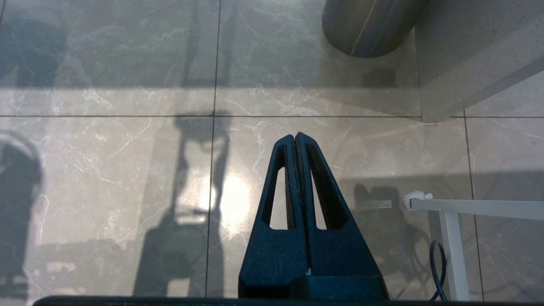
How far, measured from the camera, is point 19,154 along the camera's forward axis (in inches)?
26.36

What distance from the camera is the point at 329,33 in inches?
25.99

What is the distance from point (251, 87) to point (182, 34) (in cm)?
23.1

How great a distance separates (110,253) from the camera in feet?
2.052

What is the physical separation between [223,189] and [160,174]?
0.507ft

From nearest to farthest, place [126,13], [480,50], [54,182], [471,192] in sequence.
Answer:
1. [480,50]
2. [471,192]
3. [54,182]
4. [126,13]

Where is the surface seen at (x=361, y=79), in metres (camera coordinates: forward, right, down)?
(0.659, 0.221, -0.188)

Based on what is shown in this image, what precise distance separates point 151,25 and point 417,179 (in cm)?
76.0

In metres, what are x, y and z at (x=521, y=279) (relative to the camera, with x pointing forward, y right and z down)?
(0.594, 0.554, 0.269)

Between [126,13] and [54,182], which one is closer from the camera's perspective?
[54,182]

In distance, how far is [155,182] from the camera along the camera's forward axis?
64.5 cm

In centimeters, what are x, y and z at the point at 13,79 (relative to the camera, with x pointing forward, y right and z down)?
(69.9, -65.4, -19.8)

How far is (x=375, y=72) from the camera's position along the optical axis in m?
0.659

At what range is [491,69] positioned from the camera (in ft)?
1.381

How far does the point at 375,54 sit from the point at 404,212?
14.83 inches

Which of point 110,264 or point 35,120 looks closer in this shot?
point 110,264

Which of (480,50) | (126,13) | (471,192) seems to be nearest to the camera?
(480,50)

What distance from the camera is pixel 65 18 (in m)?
0.717

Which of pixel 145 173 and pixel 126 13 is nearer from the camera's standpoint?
pixel 145 173

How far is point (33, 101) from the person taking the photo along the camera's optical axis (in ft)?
2.257

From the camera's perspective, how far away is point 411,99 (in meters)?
0.644

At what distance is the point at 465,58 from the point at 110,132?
30.40 inches

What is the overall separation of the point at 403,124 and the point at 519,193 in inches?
11.38
